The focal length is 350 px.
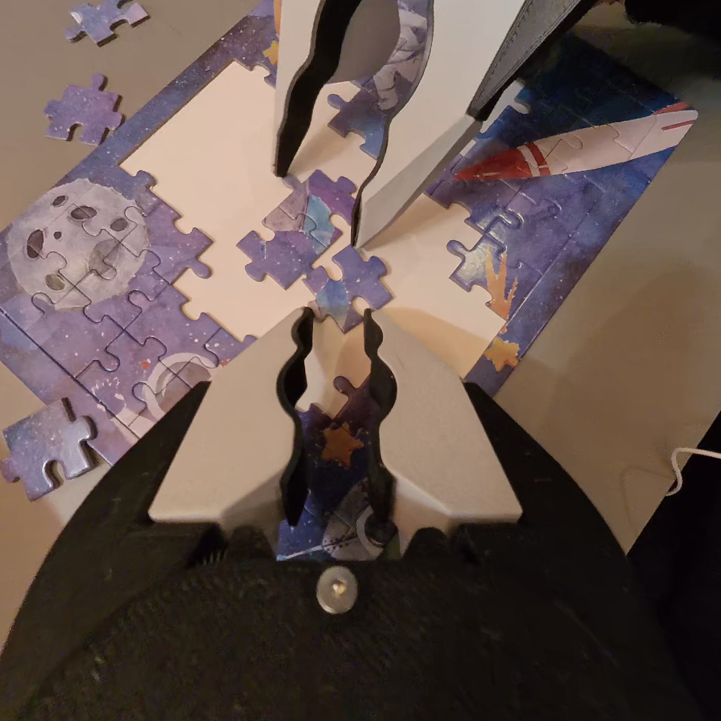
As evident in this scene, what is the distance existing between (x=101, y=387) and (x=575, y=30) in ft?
0.966

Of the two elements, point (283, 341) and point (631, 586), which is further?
point (283, 341)

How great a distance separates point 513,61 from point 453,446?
103 mm

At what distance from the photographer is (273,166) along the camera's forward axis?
0.156m

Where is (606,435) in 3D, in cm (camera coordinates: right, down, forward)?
(10.1, 3.0, 15.3)

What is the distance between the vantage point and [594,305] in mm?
162

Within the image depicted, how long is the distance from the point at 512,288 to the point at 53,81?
249 mm

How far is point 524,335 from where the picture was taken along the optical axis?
0.158 m

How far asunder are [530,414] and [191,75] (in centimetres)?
23.0

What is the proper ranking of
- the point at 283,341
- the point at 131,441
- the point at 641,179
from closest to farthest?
the point at 283,341
the point at 131,441
the point at 641,179

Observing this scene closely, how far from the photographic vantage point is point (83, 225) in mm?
154

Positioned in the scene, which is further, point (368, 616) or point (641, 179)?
point (641, 179)

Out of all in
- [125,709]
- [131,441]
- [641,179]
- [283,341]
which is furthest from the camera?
[641,179]

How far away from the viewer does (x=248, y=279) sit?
155mm

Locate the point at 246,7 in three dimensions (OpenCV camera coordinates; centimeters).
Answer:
(-6.2, -19.0, 18.0)

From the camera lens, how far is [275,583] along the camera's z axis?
51 mm

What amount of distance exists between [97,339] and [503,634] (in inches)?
6.69

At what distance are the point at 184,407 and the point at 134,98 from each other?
0.181m

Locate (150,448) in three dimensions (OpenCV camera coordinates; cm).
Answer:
(-4.5, 1.9, 7.4)

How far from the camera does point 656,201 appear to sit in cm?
17.3

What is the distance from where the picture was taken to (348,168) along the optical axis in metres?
0.167

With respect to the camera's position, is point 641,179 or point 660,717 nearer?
point 660,717

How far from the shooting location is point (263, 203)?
16.2 cm
